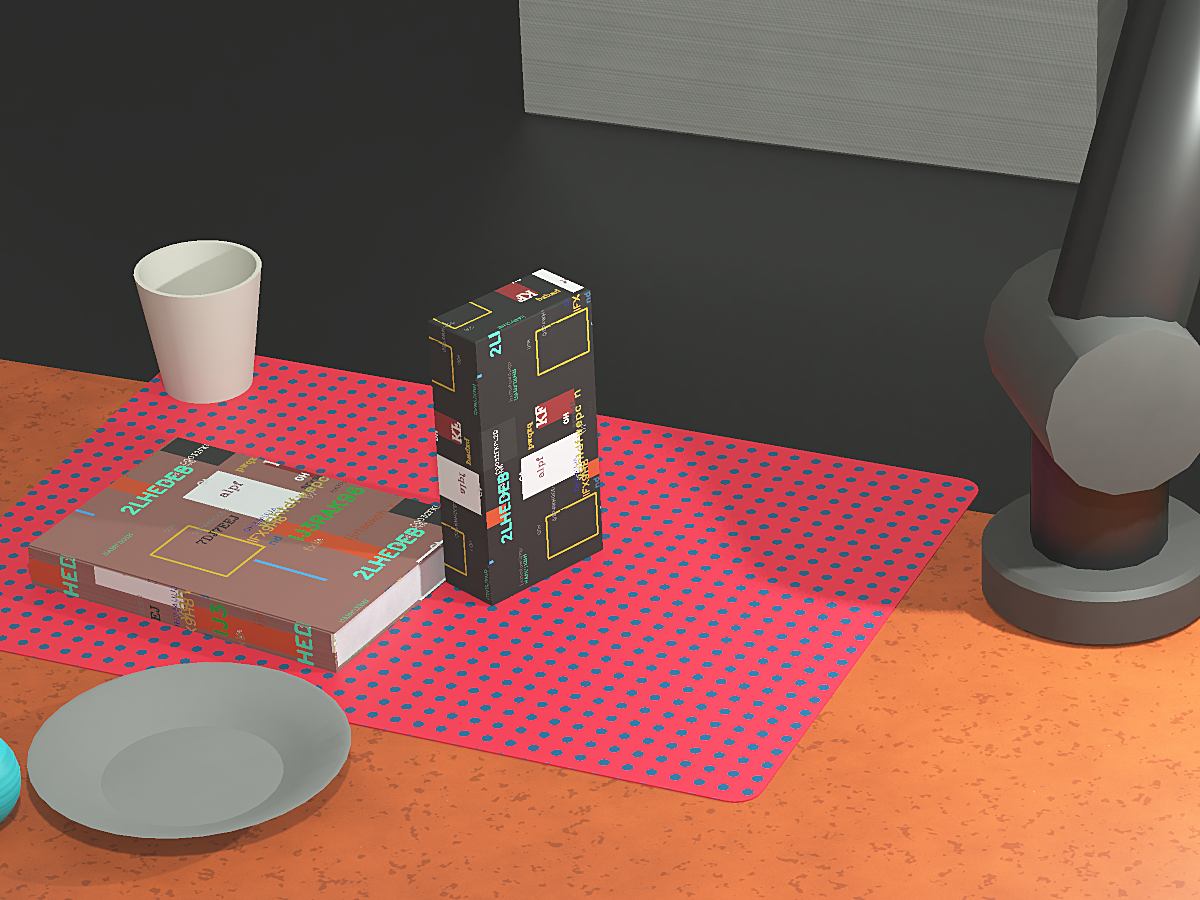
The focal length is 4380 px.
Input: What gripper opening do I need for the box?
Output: 0.3 ft
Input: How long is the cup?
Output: 0.3 ft
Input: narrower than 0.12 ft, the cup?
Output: no
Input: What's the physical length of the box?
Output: 0.6 ft
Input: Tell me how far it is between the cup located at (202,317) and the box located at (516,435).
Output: 1.0 ft
